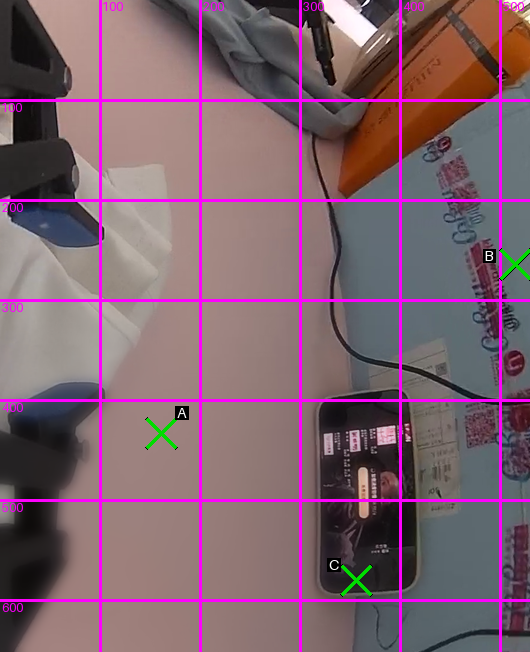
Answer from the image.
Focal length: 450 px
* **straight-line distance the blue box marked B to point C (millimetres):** 245
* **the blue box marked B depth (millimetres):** 281
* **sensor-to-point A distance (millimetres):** 251
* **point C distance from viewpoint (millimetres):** 273
